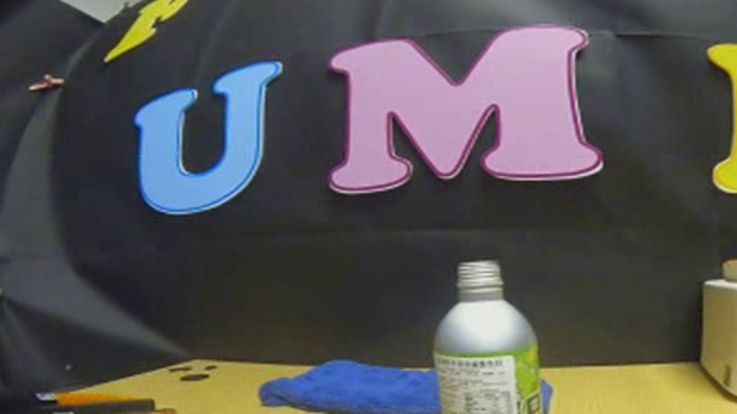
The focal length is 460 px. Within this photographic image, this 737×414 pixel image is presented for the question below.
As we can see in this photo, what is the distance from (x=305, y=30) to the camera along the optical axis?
741 millimetres

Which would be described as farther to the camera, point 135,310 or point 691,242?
point 135,310

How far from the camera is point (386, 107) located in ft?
2.214

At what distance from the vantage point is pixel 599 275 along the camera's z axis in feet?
1.863

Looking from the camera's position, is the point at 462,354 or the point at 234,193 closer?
the point at 462,354

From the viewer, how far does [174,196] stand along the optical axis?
77.6cm

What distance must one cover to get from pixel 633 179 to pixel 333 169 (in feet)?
1.452

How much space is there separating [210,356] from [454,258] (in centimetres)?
52.0

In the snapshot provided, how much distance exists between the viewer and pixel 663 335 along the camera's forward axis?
1.746ft

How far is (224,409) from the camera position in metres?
0.531

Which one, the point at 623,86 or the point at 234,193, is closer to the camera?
the point at 623,86

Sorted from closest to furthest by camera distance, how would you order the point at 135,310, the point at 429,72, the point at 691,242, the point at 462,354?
the point at 462,354
the point at 691,242
the point at 429,72
the point at 135,310

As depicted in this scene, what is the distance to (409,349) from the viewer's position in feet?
2.155

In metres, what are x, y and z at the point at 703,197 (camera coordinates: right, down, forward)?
(0.465, -0.041, 0.513)

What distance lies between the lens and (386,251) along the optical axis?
66.9cm

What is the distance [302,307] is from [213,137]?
1.206ft

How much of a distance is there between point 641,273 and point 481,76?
40.7 cm

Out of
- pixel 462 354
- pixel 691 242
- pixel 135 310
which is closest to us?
pixel 462 354

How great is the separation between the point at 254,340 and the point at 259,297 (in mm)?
90

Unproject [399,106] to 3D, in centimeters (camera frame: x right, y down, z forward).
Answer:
(3.8, -17.3, 66.8)

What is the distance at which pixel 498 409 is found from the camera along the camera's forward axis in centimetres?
24.3

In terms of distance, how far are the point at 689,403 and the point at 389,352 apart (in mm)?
449

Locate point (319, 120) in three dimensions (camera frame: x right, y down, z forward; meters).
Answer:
(-0.085, -0.158, 0.713)
